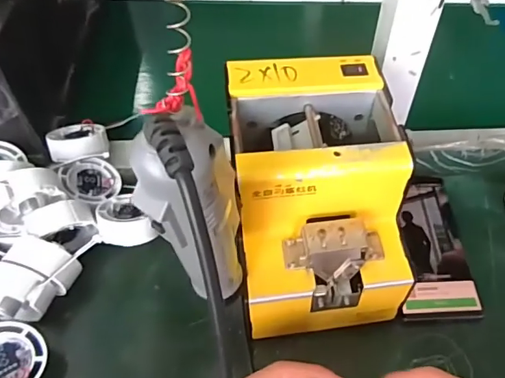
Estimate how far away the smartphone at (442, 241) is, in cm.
44.9
